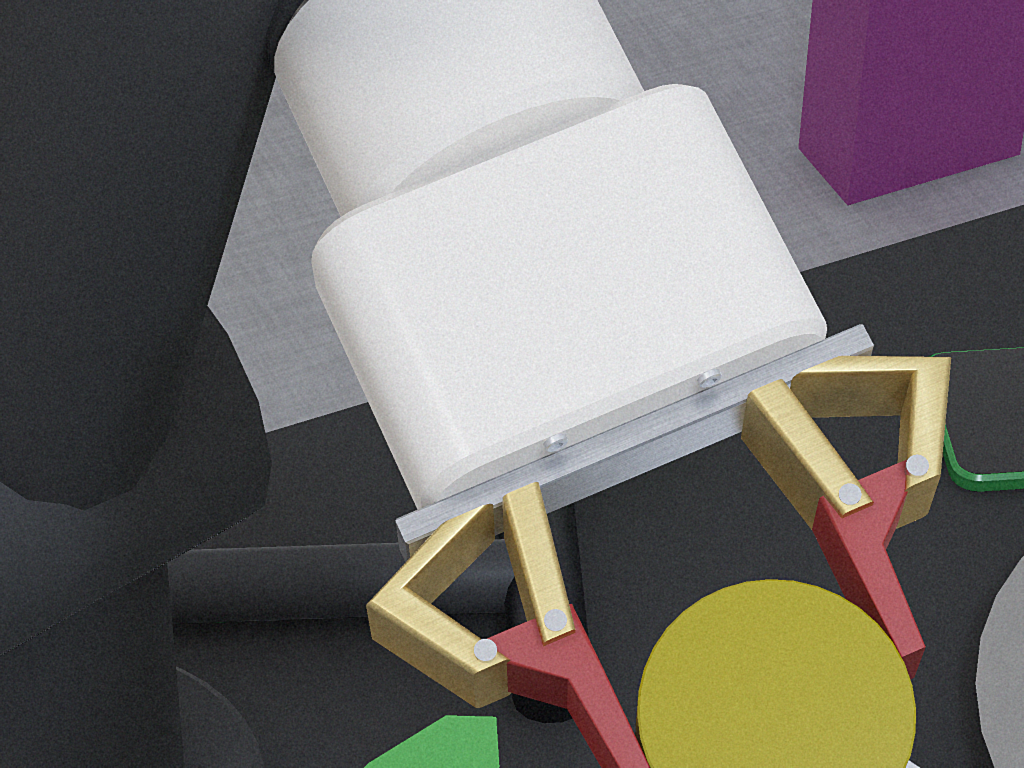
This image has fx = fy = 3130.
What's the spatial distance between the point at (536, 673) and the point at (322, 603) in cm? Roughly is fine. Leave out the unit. 43
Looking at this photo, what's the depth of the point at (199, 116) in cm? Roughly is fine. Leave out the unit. 68
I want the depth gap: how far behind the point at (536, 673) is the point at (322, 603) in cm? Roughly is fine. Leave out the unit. 43
